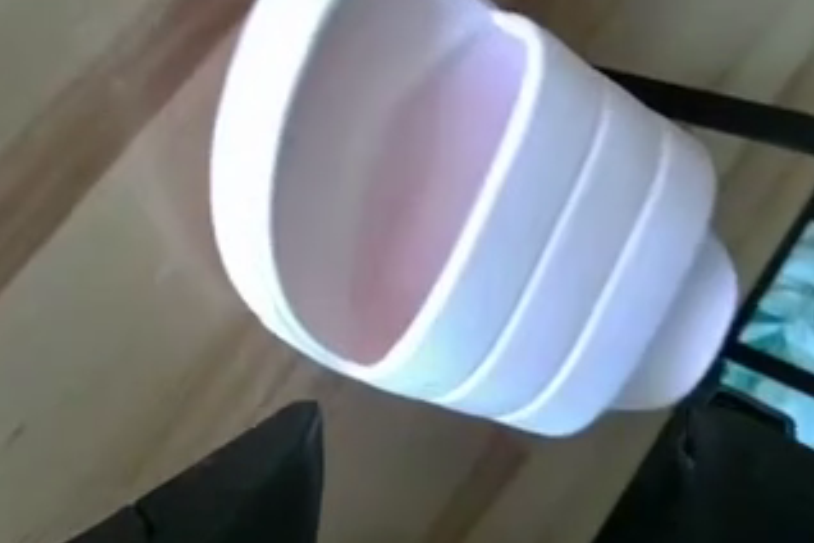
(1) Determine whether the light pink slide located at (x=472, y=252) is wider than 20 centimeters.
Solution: nope
